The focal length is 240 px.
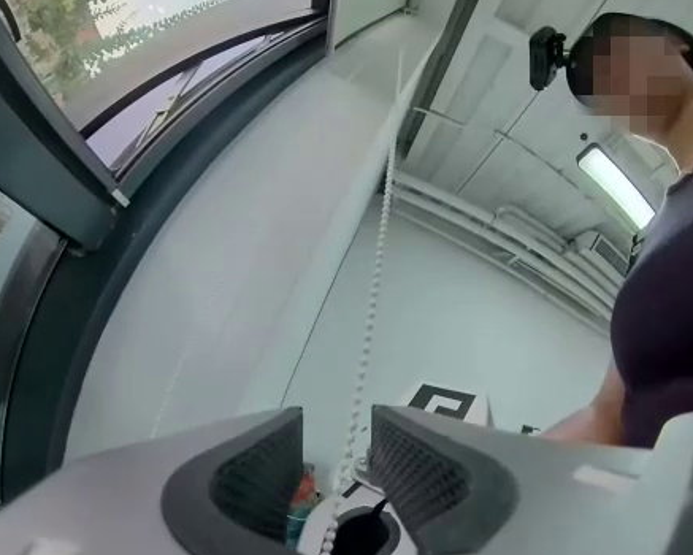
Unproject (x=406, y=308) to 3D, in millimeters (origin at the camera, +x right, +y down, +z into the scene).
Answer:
(515, 262, 2000)

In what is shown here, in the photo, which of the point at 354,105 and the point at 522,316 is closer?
the point at 354,105

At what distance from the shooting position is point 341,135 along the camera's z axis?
1.325 feet

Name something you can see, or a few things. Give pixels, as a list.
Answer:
- chain (375,287)

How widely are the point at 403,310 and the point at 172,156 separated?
1.905 m

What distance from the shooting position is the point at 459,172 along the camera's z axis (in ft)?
6.433

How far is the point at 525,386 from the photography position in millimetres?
1934

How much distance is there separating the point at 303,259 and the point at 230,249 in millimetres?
101

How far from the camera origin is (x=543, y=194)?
1.726 m

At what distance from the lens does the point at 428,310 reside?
2.028 m

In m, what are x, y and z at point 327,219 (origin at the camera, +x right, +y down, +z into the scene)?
(-0.027, -0.083, 0.338)

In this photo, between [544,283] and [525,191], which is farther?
[544,283]

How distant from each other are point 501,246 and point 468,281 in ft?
1.488

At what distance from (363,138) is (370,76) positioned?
0.856ft

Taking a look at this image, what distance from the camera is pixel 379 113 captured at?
0.443 metres

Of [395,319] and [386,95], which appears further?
[395,319]

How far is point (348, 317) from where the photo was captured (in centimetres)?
188.0

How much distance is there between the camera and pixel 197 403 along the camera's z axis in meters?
0.236
